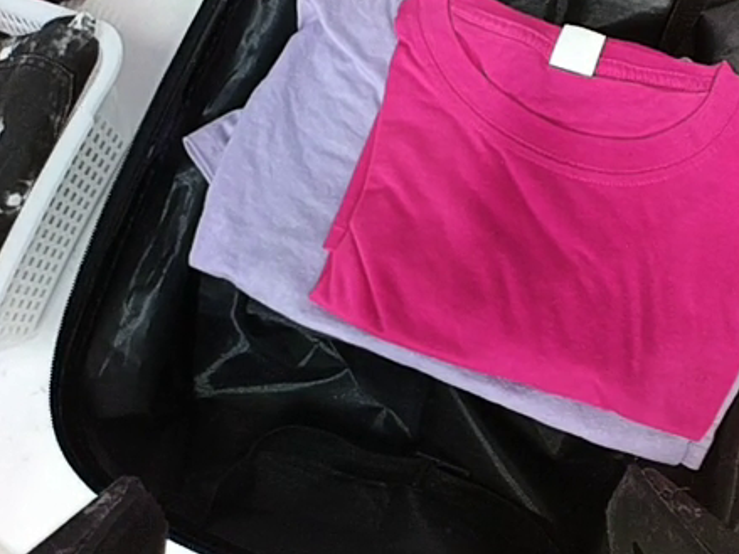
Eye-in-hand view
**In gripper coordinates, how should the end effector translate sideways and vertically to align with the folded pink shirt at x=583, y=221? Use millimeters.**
98 right and 33 down

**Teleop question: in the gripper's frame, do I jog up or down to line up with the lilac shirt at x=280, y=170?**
down

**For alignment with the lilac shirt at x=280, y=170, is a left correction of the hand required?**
yep

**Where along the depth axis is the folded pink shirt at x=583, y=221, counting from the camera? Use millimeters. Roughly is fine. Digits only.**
276

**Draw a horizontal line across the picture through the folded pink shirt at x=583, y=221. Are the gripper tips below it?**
yep

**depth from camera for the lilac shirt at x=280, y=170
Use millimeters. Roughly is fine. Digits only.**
319

